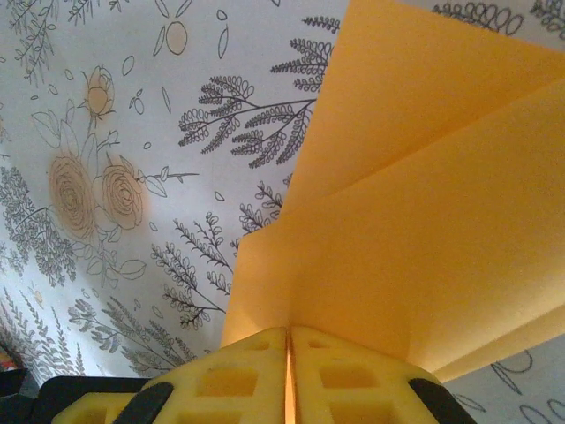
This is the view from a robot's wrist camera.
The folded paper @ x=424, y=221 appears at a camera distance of sixty-five millimetres.
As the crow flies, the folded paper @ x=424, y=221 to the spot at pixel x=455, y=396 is forty-six millimetres.
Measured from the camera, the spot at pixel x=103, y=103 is one hundred twenty-nine millimetres away.
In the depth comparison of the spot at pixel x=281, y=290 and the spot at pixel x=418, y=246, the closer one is the spot at pixel x=418, y=246.
